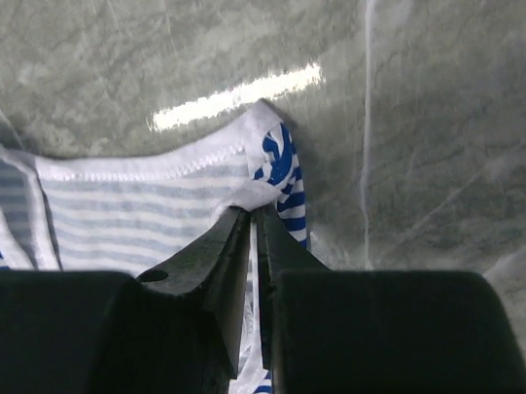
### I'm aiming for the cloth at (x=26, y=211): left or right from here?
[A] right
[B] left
B

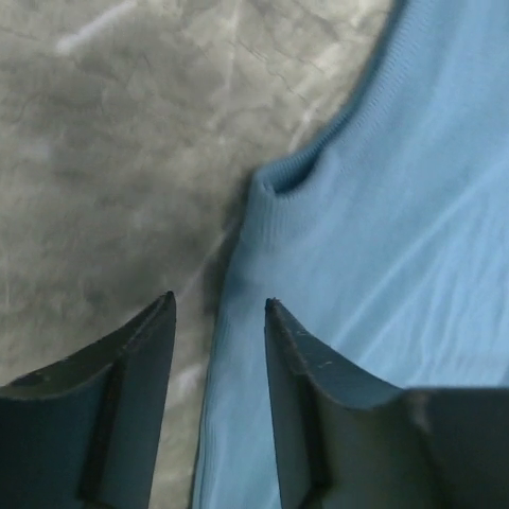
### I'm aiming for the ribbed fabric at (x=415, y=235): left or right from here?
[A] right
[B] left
A

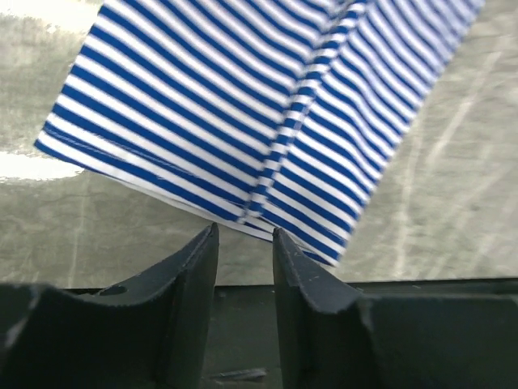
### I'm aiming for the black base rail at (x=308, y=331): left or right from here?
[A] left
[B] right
B

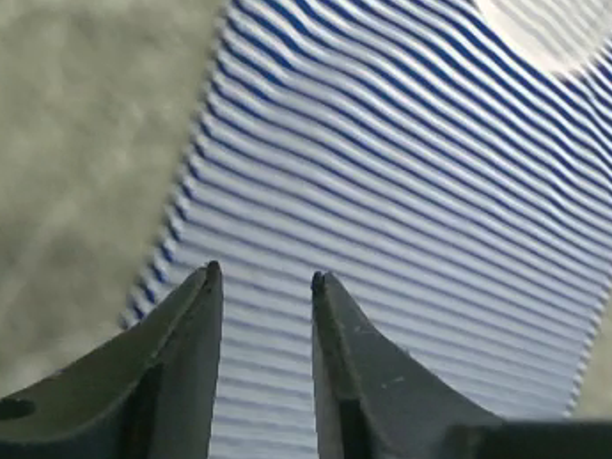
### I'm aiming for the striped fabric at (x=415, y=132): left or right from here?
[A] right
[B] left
A

